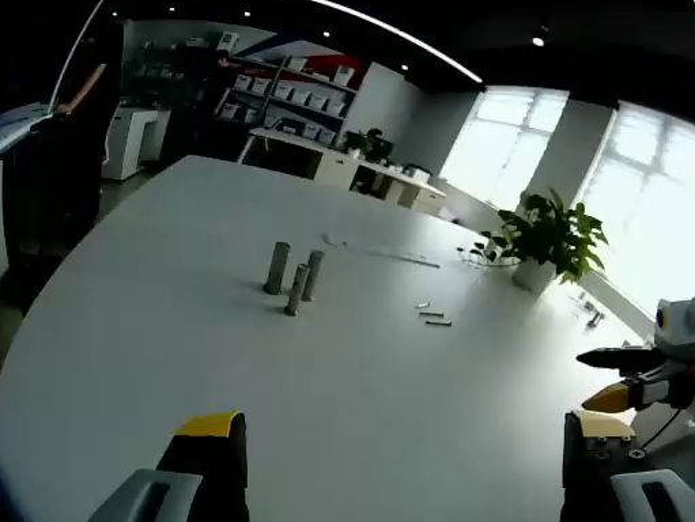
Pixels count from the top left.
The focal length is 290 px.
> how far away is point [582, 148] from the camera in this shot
191 cm
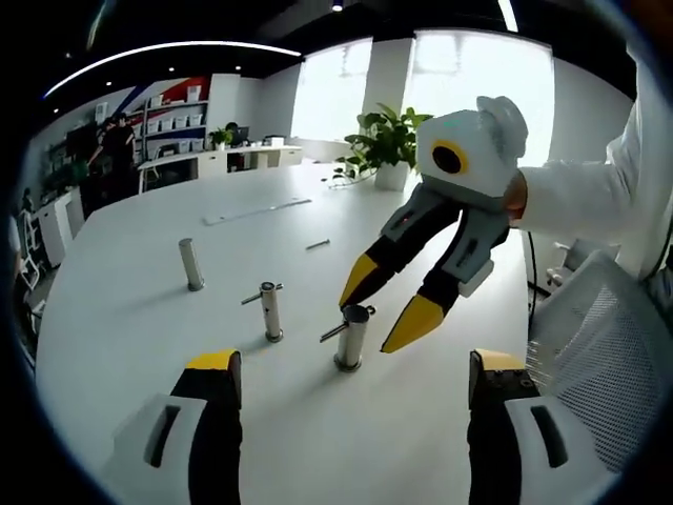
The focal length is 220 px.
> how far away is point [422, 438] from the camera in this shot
13 cm
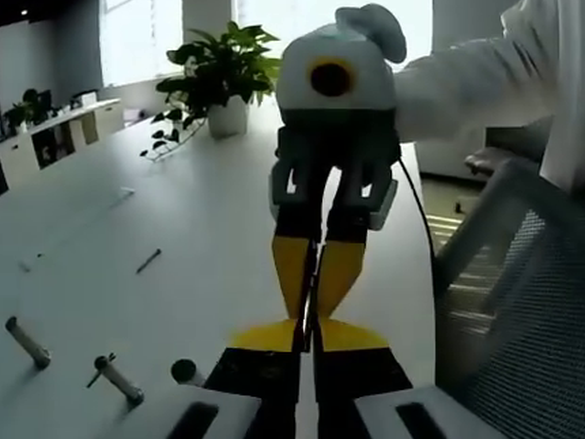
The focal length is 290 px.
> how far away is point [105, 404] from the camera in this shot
18 cm
